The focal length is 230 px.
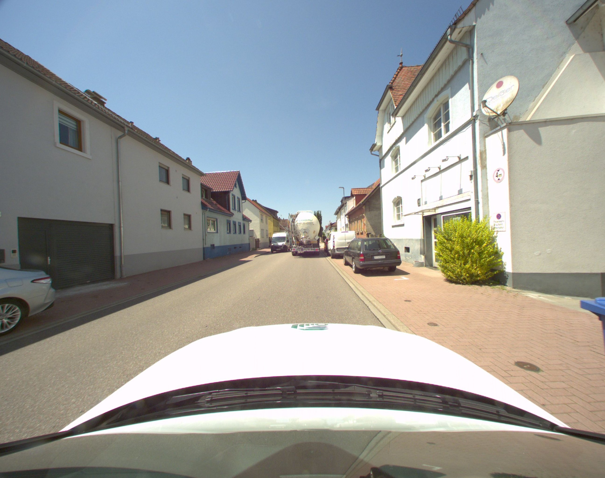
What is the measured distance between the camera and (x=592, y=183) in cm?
572

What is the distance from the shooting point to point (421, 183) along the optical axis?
1021cm

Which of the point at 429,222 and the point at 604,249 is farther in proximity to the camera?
the point at 429,222

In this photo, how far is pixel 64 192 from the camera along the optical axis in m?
7.97

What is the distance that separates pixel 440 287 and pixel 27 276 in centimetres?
762

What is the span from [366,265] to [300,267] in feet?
14.8

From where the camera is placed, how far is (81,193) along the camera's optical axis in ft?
28.1

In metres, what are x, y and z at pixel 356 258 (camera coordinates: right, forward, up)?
(2.06, 9.32, -0.87)

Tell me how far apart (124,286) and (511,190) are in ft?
41.3

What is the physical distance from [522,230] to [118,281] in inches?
546

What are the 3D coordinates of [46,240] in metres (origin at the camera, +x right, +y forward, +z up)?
(-8.64, 7.51, -0.08)

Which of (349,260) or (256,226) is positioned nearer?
(349,260)

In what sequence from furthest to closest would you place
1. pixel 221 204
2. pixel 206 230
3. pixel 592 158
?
pixel 221 204, pixel 206 230, pixel 592 158

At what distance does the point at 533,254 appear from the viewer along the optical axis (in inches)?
231

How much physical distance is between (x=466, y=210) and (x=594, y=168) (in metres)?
2.80

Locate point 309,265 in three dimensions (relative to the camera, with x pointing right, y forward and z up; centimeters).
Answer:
(15, 1331, -159)

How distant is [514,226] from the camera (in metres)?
5.93

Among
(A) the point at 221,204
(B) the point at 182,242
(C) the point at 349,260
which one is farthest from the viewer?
(A) the point at 221,204

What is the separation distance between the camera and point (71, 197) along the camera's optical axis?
819cm

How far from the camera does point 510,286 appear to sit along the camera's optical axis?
19.6 ft

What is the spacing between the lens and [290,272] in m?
10.2

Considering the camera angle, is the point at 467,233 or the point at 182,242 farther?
the point at 182,242

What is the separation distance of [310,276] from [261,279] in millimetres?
1921
